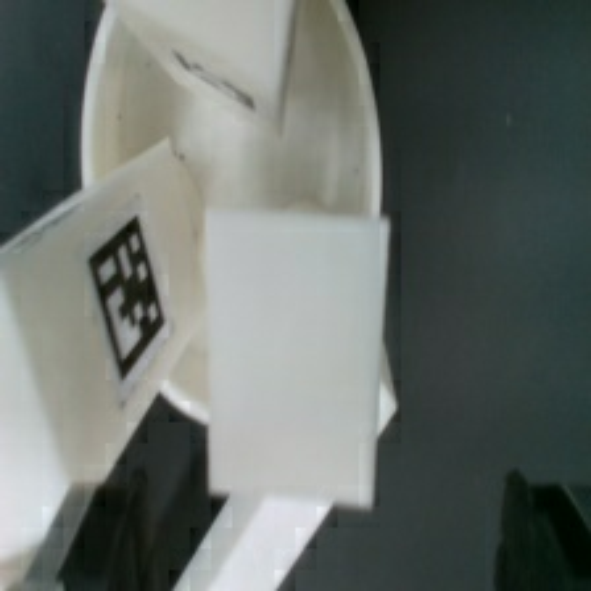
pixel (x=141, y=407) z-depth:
11.2 centimetres
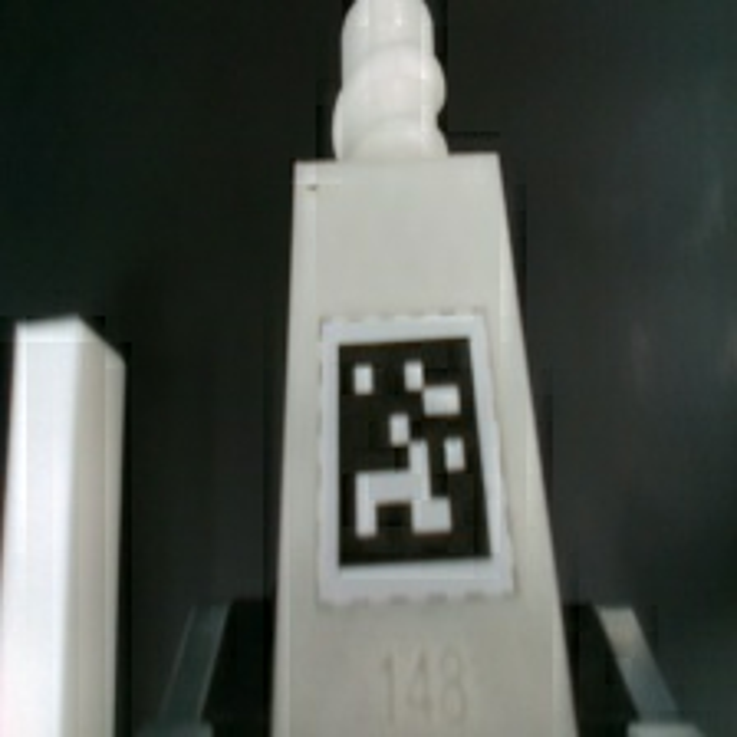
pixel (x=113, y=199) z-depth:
20.4 centimetres
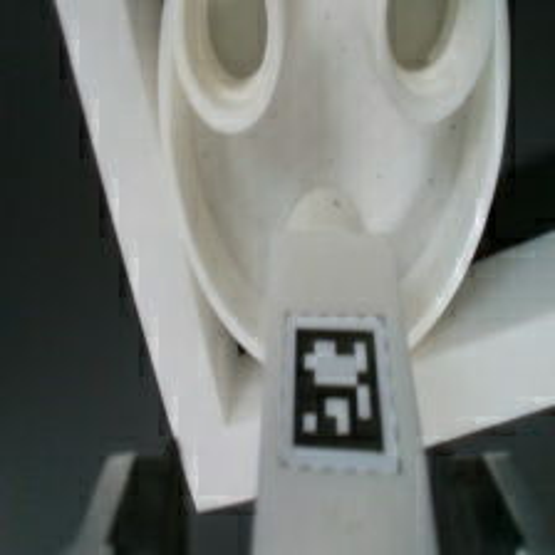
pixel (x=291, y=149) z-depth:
14.1 centimetres
